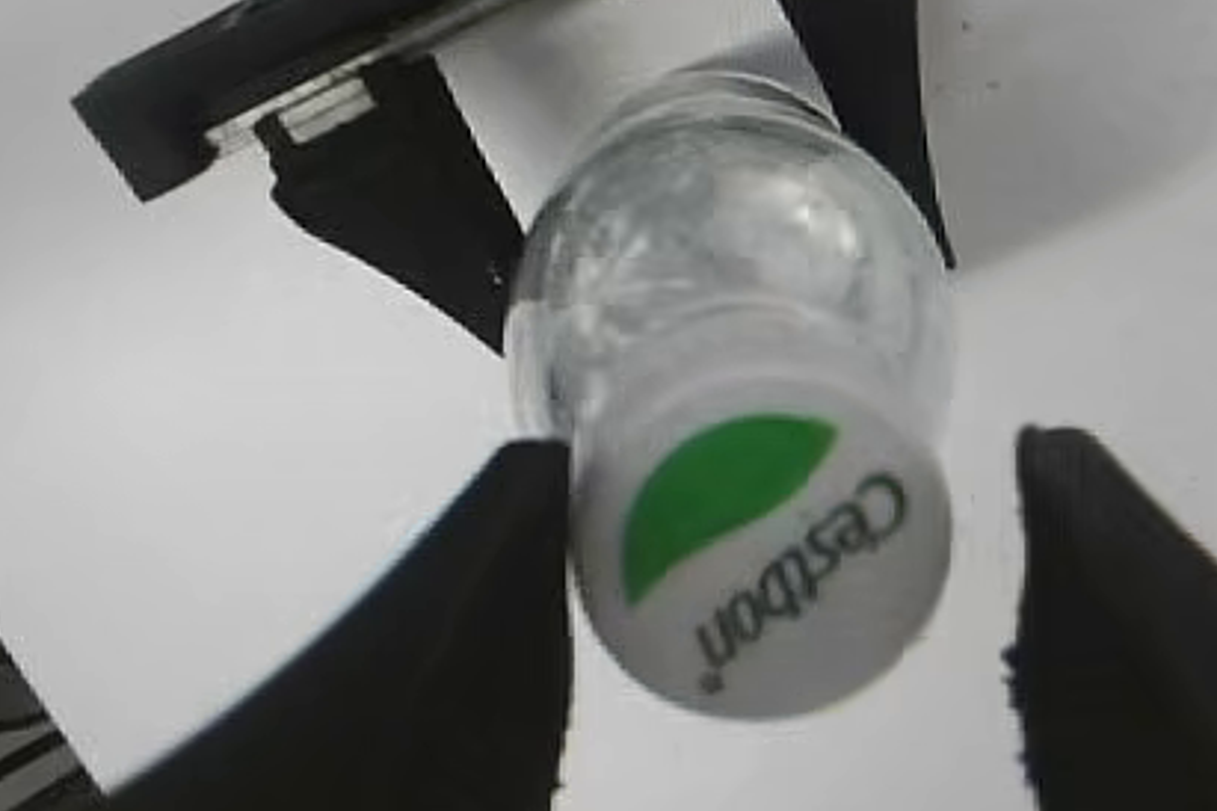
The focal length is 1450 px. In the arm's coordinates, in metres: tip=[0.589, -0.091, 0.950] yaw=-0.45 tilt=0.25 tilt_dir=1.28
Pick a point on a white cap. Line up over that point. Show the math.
White cap: at (756, 560)
Where the gripper would land: (801, 554)
Error right in the picture ≈ -0.003 m
Error up in the picture ≈ 0.002 m
Picture right, in the arm's axes = (cos(yaw), sin(yaw)) = (cos(-0.45), sin(-0.45)) = (0.900, -0.435)
Picture up, in the arm's axes = (-sin(yaw), cos(yaw)) = (0.435, 0.900)
Move = error right × picture right + error up × picture up = -0.003 × (0.900, -0.435) + 0.002 × (0.435, 0.900) = (-0.002, 0.003) m
Goal = tip + move = (0.589, -0.091) + (-0.002, 0.003) = (0.587, -0.088) m
Distance to move = √((-0.002)² + 0.003²) = 0.004 m
Already lined up (within 0.02 m)? 0.004 < 0.02, so yes
